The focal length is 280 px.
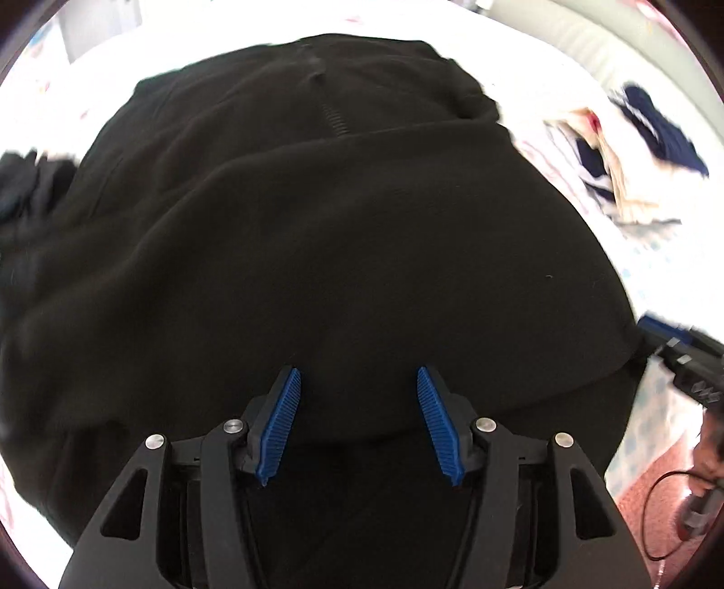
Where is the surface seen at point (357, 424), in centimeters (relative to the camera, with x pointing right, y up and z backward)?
(0.0, -5.9, -12.3)

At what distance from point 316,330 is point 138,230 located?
0.154 metres

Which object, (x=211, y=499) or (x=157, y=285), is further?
(x=157, y=285)

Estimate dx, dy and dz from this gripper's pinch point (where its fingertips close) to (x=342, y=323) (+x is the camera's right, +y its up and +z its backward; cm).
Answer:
(-0.7, 2.3, -0.3)

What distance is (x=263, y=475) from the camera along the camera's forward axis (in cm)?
6.2

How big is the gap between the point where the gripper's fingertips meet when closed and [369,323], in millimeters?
24

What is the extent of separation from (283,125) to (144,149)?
0.141 meters

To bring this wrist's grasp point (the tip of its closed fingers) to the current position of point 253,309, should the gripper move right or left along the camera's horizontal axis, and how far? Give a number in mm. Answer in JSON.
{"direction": "left", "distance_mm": 53}

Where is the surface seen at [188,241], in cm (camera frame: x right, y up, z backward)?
(-10.1, 3.5, -14.0)

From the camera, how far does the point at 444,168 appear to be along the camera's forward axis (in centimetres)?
16.0

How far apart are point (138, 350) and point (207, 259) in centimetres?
7.1

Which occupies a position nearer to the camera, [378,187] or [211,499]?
[211,499]

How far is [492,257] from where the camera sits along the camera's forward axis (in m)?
0.147

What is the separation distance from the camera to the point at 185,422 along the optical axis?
0.385 ft

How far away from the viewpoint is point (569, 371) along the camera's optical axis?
129 millimetres

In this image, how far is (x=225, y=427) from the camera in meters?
0.071

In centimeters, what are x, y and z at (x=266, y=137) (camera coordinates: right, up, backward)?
(-6.7, 12.0, -17.2)

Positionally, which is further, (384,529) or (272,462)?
(384,529)

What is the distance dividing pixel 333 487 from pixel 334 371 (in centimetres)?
6.2

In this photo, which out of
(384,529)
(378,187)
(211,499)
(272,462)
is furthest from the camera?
(378,187)

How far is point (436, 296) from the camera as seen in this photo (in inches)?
5.42

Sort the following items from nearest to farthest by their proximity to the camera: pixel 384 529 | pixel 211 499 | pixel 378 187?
pixel 211 499, pixel 384 529, pixel 378 187

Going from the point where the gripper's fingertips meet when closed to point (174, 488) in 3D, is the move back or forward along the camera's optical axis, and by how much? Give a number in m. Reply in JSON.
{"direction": "back", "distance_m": 0.077}

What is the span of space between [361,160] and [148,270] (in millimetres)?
149

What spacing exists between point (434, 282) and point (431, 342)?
3.1cm

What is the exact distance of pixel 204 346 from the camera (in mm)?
130

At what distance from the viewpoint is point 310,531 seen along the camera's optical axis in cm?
10.7
